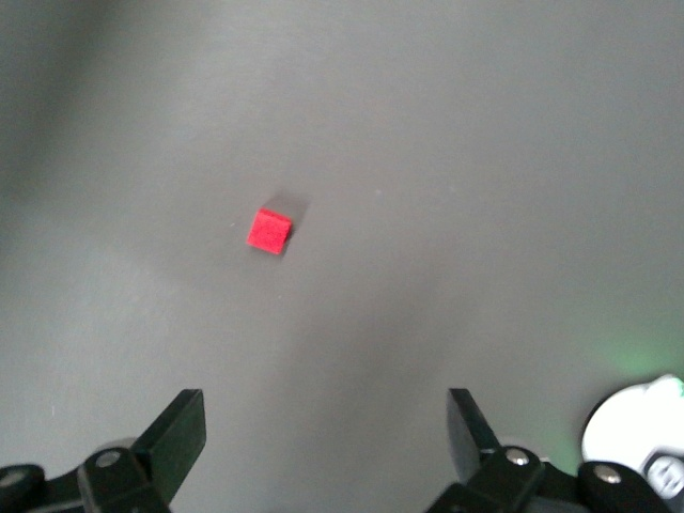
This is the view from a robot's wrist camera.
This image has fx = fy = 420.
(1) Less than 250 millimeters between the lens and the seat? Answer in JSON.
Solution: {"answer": null}
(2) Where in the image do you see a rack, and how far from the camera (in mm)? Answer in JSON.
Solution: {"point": null, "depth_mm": null}
(3) Find the red cube. Give the pixel, then the depth in mm. Answer in JSON.
Solution: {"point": [269, 231], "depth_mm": 439}
(4) If you stretched a string from the spot at (x=269, y=175) straight to the spot at (x=257, y=385), how long would it be in mm? Answer in JSON.
Solution: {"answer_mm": 249}
